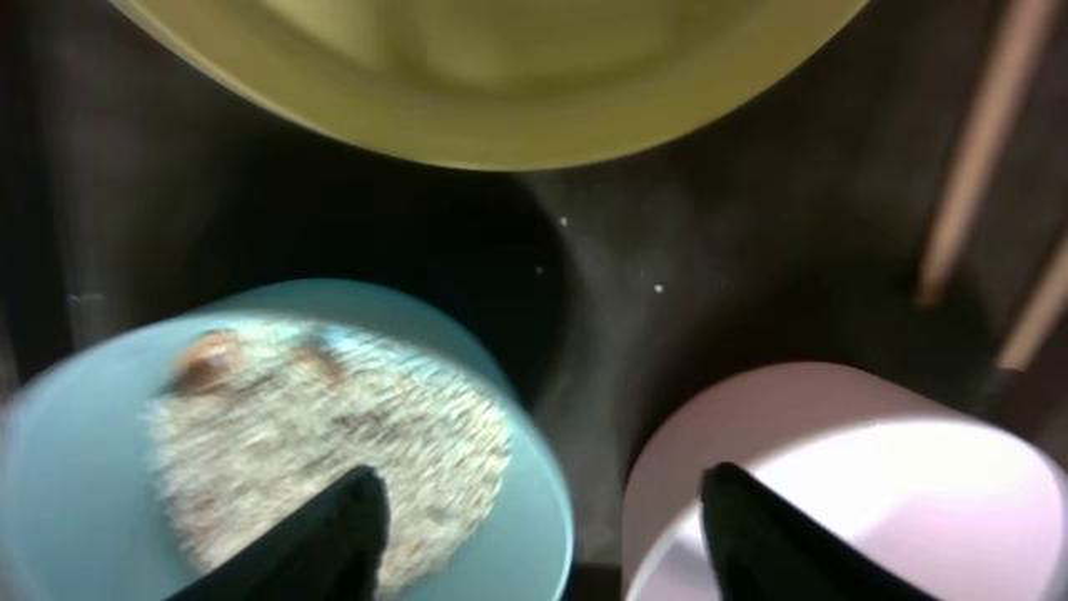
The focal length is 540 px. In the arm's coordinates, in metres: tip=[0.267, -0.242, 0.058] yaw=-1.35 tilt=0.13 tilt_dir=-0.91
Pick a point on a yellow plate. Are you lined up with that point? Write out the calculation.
Yellow plate: pixel (476, 84)
Spot straight below the gripper: (509, 337)
Offset right in the picture ≈ -0.007 m
Offset up in the picture ≈ 0.066 m
Picture right, in the arm's axes = (cos(yaw), sin(yaw)) = (cos(-1.35), sin(-1.35)) = (0.219, -0.976)
Picture up, in the arm's axes = (-sin(yaw), cos(yaw)) = (0.976, 0.219)
Move = offset right × picture right + offset up × picture up = -0.007 × (0.219, -0.976) + 0.066 × (0.976, 0.219) = (0.063, 0.021) m
Goal = tip + move = (0.267, -0.242) + (0.063, 0.021) = (0.330, -0.221) m
Length of the move = √(0.063² + 0.021²) = 0.066 m
Lined up (within 0.02 m)? 0.066 ≥ 0.02, so no
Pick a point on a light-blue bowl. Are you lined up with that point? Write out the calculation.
Light-blue bowl: pixel (90, 545)
Spot straight below the gripper: (509, 337)
Offset right in the picture ≈ -0.103 m
Offset up in the picture ≈ -0.036 m
Picture right, in the arm's axes = (cos(yaw), sin(yaw)) = (cos(-1.35), sin(-1.35)) = (0.219, -0.976)
Picture up, in the arm's axes = (-sin(yaw), cos(yaw)) = (0.976, 0.219)
Move = offset right × picture right + offset up × picture up = -0.103 × (0.219, -0.976) + (-0.036) × (0.976, 0.219) = (-0.058, 0.093) m
Goal = tip + move = (0.267, -0.242) + (-0.058, 0.093) = (0.209, -0.149) m
Length of the move = √((-0.058)² + 0.093²) = 0.110 m
Lined up (within 0.02 m)? 0.110 ≥ 0.02, so no
